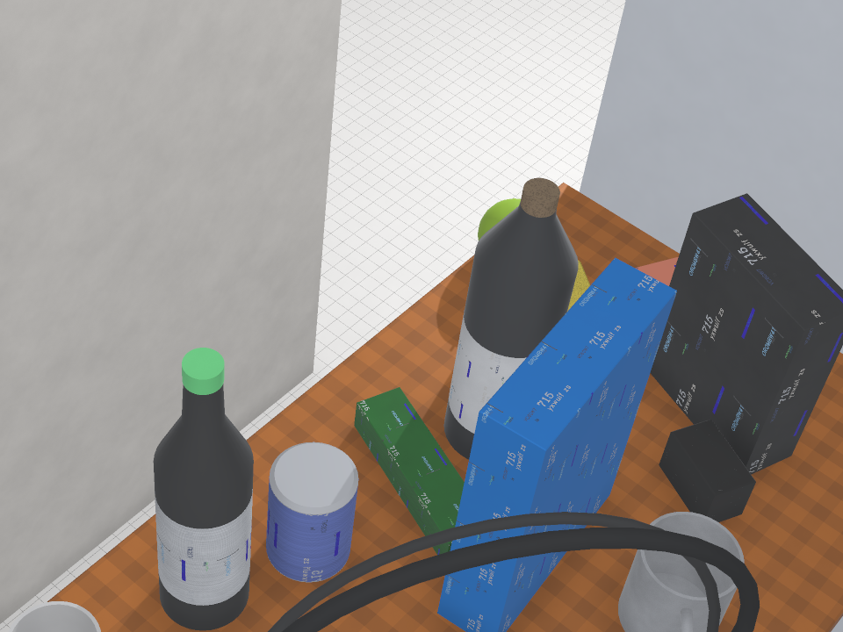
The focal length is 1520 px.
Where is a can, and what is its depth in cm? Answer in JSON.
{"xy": [311, 511], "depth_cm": 123.4}
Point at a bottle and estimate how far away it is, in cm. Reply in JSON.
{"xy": [204, 504], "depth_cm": 113.8}
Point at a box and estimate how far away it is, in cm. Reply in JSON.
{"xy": [748, 331], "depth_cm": 135.1}
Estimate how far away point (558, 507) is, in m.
1.226
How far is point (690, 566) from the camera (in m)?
1.336
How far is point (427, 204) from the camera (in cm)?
257.2
